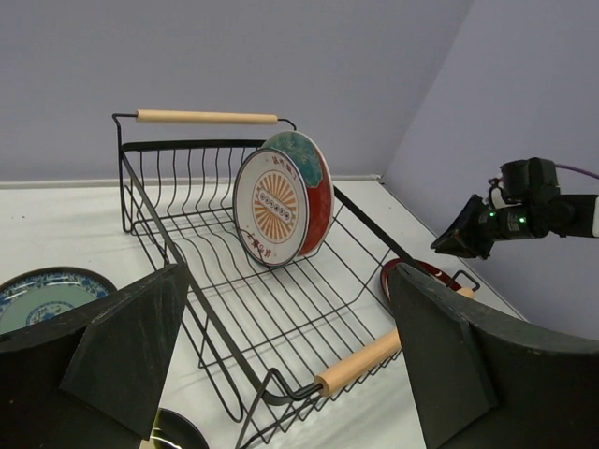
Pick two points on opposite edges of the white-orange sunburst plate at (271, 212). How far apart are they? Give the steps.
Physical size ≈ 19.2 cm
Edge pixels: (270, 150), (270, 266)
Size in the image = 266 − 150 = 116 px
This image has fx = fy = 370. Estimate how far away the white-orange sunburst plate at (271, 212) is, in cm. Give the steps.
Depth = focal length × physical size ÷ size in the image = 370 × 19.2 ÷ 116 = 61.2 cm
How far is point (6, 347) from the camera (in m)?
0.066
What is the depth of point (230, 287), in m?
0.580
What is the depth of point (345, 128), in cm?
91.7
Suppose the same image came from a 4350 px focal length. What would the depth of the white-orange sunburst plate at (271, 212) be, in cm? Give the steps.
Depth = focal length × physical size ÷ size in the image = 4350 × 19.2 ÷ 116 = 720.0 cm
